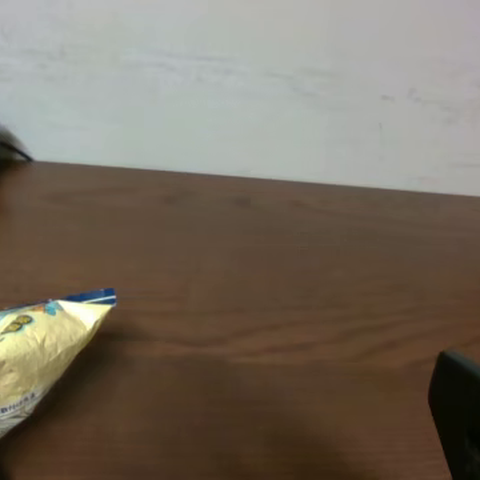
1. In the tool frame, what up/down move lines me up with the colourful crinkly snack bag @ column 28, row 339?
down: 0.068 meters
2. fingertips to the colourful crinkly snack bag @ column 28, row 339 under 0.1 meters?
no
